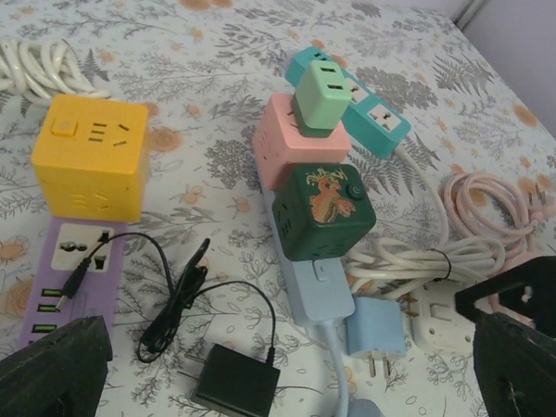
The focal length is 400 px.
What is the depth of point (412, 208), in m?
0.43
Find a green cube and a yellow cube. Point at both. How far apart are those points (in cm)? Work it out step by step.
Green cube: pixel (322, 208), depth ≈ 28.0 cm
Yellow cube: pixel (90, 155), depth ≈ 23.7 cm
Difference in the image plane ≈ 14.6 cm
Depth difference = 28.0 - 23.7 = 4.3 cm
Straight-line distance = √(difference in the image plane² + depth difference²) = √(14.6² + 4.3²) = 15.2 cm
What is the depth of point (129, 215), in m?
0.28
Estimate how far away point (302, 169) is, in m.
0.30
